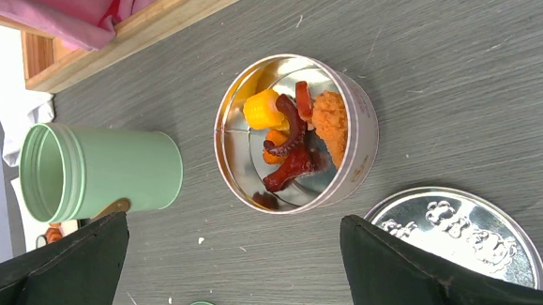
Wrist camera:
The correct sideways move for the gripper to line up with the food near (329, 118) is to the right.
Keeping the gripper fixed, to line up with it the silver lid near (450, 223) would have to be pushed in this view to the left.
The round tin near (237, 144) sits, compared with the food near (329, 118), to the left in the photo.
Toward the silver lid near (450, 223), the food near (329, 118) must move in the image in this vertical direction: down.
